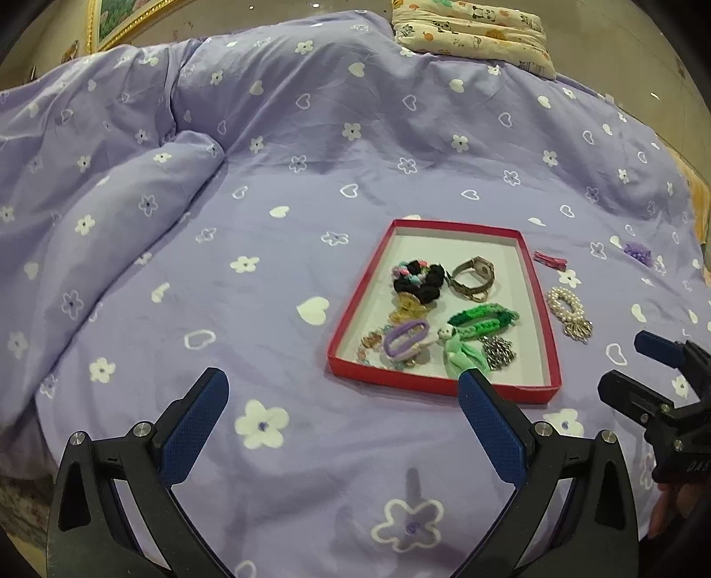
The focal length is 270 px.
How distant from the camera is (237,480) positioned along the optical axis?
156 millimetres

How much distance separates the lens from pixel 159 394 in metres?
0.22

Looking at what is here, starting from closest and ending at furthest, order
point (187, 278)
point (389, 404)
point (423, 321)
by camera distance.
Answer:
point (389, 404) → point (423, 321) → point (187, 278)

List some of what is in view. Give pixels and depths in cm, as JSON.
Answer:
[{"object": "bed", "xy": [311, 156], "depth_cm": 54.5}]

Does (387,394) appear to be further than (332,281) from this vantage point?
No

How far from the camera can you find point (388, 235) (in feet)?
1.34

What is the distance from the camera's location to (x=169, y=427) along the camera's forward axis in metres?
0.07

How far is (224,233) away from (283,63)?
16.78 inches

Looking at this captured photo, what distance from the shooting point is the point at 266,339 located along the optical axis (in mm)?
279

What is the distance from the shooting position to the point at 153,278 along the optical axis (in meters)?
0.37

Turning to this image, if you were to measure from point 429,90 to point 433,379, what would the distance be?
1.936 feet

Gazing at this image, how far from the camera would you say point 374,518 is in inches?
4.77

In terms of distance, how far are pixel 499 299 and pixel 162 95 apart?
3.082 feet

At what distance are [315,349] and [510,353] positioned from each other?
19.4 cm

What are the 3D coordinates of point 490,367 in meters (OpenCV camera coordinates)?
(0.137, 0.069, 0.221)

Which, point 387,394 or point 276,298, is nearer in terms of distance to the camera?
point 387,394

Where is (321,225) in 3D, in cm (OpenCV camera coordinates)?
(-3.5, -11.2, 44.8)

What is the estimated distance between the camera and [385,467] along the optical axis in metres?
0.15
